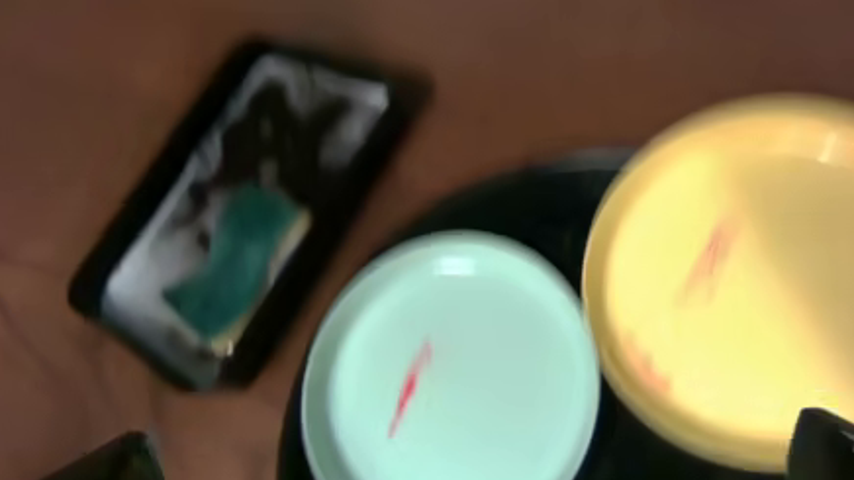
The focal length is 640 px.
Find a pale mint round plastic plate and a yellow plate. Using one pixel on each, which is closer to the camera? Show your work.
Pale mint round plastic plate: at (451, 386), depth ~ 38.4 cm
Yellow plate: at (790, 275), depth ~ 32.4 cm
Comparison: 32.4 < 38.4
Closer: yellow plate
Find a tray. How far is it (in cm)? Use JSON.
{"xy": [533, 204], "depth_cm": 41.2}
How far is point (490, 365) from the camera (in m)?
0.38
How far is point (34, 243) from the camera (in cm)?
59.7
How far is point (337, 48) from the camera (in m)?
0.55
